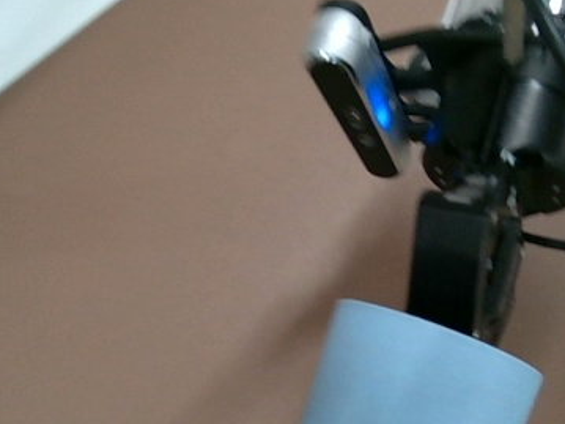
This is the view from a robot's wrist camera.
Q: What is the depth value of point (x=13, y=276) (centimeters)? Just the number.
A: 52.7
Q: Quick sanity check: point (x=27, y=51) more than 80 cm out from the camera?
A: No
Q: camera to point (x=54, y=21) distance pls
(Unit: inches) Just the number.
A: 25.0
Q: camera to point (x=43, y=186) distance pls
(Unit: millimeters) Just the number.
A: 560
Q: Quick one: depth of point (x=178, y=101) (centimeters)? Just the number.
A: 59.9
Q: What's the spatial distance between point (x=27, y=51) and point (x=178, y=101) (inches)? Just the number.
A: 6.2
